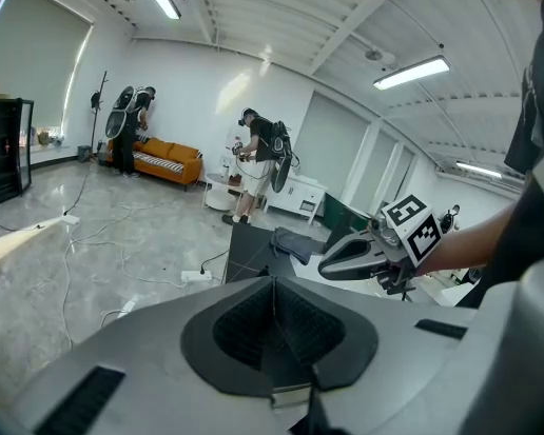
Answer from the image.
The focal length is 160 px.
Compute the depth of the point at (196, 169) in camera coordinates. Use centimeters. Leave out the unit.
263
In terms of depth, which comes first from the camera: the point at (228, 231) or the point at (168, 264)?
point at (168, 264)
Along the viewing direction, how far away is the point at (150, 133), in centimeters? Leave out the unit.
241
